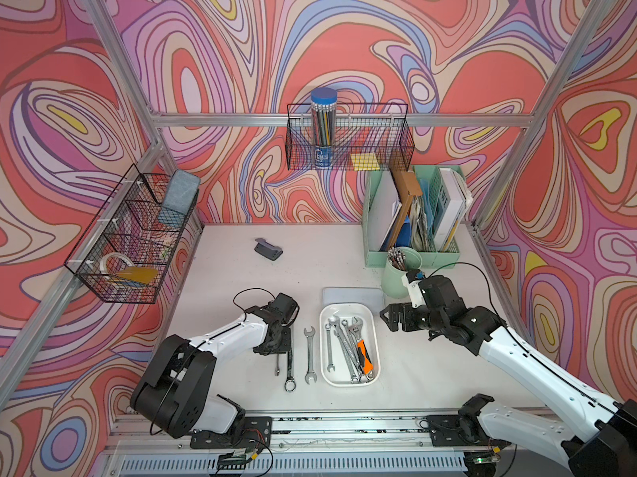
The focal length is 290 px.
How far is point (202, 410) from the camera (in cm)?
46.6
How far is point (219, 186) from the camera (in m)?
1.12
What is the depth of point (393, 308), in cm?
71.0
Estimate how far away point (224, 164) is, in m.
1.05
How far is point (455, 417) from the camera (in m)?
0.77
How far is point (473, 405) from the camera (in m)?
0.67
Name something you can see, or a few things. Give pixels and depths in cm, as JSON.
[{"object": "large silver 19 wrench", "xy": [335, 321], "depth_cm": 93.6}, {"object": "green file organizer", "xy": [425, 208], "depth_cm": 94.5}, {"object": "tape roll", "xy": [102, 264], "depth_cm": 66.8}, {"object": "orange handled adjustable wrench", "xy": [368, 372], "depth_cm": 82.0}, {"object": "thin silver wrench", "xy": [327, 326], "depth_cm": 93.0}, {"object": "yellow sticky notes", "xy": [368, 160], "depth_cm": 92.7}]
